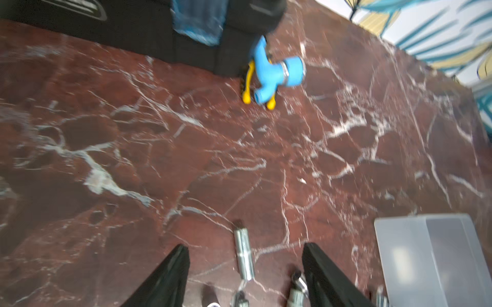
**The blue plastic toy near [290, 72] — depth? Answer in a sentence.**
The camera is 0.246 metres from the blue plastic toy near [290, 72].

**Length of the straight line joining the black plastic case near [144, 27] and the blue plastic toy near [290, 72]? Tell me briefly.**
Straight line: 0.185 metres.

